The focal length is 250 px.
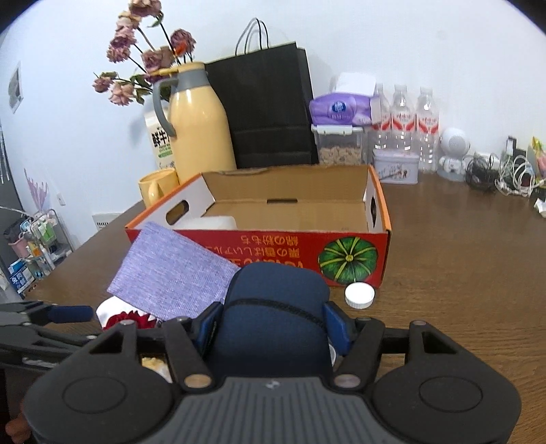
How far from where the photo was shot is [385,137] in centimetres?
53.1

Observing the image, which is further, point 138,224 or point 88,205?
point 88,205

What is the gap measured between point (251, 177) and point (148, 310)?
315 mm

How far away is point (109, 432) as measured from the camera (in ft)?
0.106

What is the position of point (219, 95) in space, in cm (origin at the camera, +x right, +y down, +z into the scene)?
(-13.6, -37.8, 54.5)

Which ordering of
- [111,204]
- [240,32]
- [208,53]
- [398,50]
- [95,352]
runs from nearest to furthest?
1. [95,352]
2. [398,50]
3. [240,32]
4. [208,53]
5. [111,204]

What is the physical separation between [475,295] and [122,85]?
817mm

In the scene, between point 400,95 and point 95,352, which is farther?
point 400,95

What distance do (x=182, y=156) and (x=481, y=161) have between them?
71.5 centimetres

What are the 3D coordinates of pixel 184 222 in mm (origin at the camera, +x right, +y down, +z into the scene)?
(-156, -42, 423)

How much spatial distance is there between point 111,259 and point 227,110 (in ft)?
1.435

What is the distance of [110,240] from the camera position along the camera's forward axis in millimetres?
458

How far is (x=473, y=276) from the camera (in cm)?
23.9

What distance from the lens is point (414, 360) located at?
6.2 cm

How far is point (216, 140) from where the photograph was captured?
495 mm

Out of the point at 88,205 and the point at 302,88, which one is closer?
the point at 302,88

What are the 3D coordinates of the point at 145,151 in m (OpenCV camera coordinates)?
(-0.488, -0.360, 0.828)

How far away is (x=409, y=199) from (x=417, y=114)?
0.248 m

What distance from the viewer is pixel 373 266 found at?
0.239 meters

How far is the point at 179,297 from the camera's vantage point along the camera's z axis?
0.788 feet

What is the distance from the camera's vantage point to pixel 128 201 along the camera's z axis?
1.004m

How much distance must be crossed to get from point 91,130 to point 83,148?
13.4 cm

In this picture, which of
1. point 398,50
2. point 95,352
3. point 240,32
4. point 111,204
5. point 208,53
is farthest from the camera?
point 111,204
